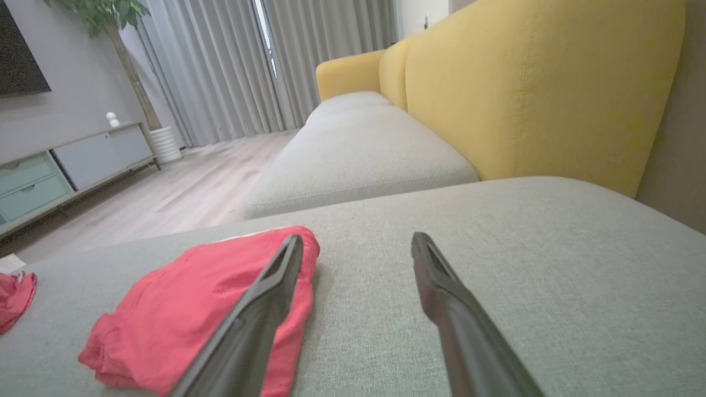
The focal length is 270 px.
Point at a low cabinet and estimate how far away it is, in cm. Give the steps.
Pixel: (72, 160)
Edge pixels: (56, 146), (78, 196)
Span in pixels = sqrt((78 - 56)^2 + (196 - 146)^2) = 55 px
Physical span: about 36.1 cm
Distance = focal length * physical span / span in pixels = 270 * 36.1 / 55 = 177.2 cm
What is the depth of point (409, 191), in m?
0.59
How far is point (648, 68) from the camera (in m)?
0.44
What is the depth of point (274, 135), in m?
3.31
